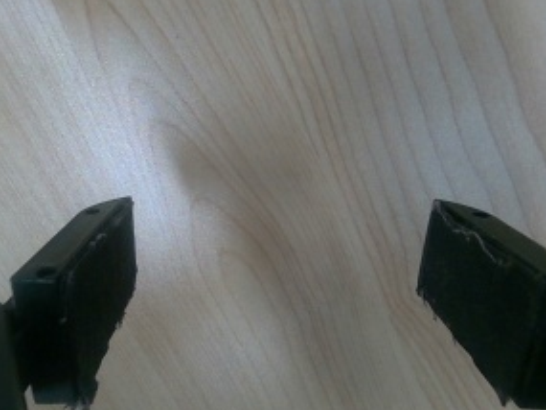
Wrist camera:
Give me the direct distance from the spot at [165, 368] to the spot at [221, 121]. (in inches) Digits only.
3.8

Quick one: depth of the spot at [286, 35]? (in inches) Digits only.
5.2

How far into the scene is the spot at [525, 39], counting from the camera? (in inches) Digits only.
5.5

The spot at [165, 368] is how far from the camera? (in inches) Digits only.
6.3

